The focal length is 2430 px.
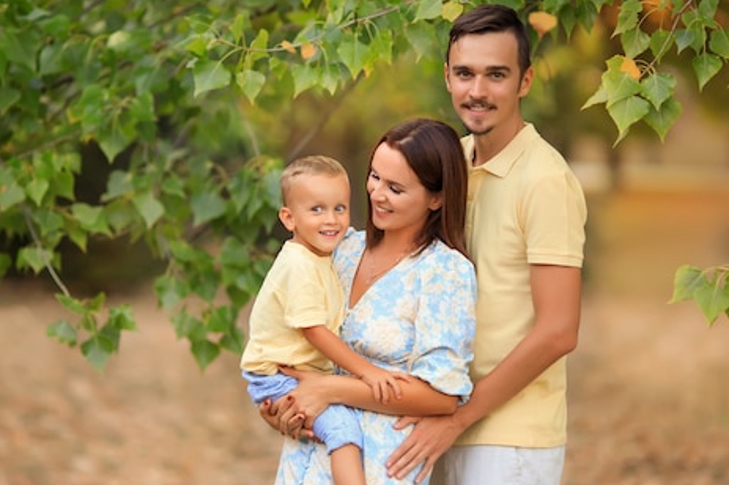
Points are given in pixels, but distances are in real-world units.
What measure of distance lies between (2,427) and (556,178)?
531 inches

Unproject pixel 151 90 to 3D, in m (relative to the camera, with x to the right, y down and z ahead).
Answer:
(-0.73, -0.52, 8.37)

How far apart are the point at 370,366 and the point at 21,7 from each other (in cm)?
296

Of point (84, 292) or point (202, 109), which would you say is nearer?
point (202, 109)

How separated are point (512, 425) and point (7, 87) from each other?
3.18 m

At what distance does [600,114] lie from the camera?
27446mm

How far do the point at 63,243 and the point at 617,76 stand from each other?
64.7 feet

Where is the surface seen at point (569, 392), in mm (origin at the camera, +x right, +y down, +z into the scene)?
(1773, 1303, 21041)

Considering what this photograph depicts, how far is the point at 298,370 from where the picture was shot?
5725 millimetres

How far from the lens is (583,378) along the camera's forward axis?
885 inches

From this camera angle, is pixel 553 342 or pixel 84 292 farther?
pixel 84 292

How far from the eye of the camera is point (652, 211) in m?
56.9

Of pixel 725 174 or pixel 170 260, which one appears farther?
pixel 725 174

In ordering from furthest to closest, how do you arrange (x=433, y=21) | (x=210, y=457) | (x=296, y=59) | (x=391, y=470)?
(x=210, y=457), (x=296, y=59), (x=433, y=21), (x=391, y=470)

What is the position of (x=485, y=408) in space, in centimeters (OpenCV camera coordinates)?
(29, 39, 573)

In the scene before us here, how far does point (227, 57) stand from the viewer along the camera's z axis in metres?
7.10

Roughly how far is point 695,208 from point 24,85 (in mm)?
50109

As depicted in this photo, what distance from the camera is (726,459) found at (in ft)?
56.6

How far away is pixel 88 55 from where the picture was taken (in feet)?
27.9

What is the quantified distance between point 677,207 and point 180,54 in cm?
5120

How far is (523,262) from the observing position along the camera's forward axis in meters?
5.80

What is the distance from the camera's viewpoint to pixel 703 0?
5894 millimetres

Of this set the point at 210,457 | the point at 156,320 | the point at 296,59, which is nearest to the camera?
the point at 296,59
